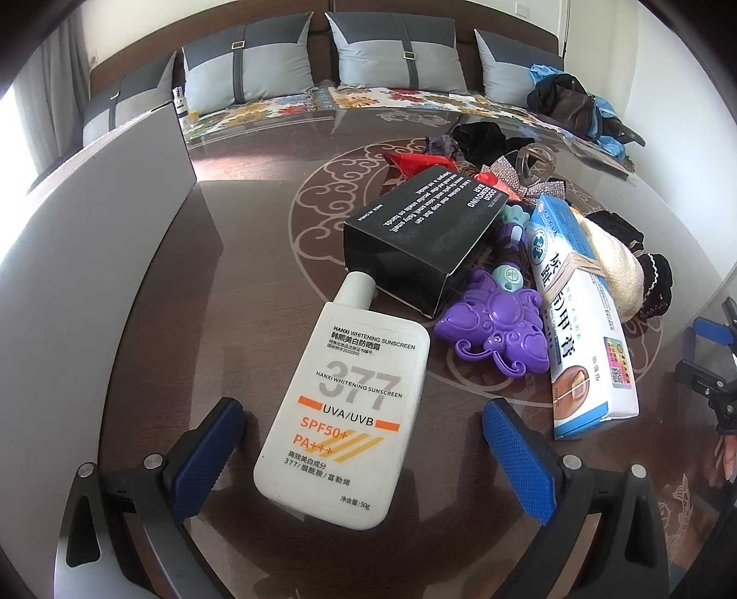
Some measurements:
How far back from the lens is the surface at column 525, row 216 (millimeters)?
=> 165 mm.
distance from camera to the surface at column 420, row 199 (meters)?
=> 0.144 m.
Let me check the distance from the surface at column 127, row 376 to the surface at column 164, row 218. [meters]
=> 0.130 m.
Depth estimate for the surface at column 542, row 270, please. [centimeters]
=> 14.1 cm.
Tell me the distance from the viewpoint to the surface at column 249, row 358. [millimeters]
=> 129 mm.
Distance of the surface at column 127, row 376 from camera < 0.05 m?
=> No.
